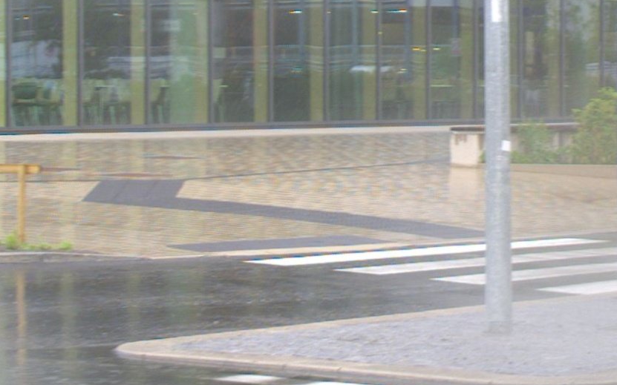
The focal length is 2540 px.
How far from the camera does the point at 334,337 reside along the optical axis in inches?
571

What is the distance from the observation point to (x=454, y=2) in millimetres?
47360

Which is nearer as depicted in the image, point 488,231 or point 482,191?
point 488,231

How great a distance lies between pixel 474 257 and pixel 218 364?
788cm

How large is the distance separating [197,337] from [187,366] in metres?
1.39

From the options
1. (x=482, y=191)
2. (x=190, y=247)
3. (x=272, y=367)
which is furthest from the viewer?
(x=482, y=191)

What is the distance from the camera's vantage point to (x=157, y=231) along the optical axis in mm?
21849

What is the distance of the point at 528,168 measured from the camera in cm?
3127

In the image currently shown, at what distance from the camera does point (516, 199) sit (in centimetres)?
2637

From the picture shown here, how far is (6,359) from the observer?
20.3 meters

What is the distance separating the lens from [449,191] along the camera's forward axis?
26899 mm

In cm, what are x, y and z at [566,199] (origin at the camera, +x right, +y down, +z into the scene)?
(269, 8, 2659)

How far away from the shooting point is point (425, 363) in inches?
528

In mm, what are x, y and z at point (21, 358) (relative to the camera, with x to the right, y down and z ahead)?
(-2274, 1309, 20312)

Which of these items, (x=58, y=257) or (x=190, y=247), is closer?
(x=58, y=257)

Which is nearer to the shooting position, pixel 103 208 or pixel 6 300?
pixel 6 300

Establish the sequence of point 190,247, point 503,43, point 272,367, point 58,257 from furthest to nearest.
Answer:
point 503,43
point 190,247
point 58,257
point 272,367

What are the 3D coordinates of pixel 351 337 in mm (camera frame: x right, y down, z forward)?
(248, 817, 14530)

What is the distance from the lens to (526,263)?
1993 centimetres

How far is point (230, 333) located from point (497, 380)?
8.57 feet

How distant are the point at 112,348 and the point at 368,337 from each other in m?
1.46

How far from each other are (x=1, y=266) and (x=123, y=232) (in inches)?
107

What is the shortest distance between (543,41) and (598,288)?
32.5 metres
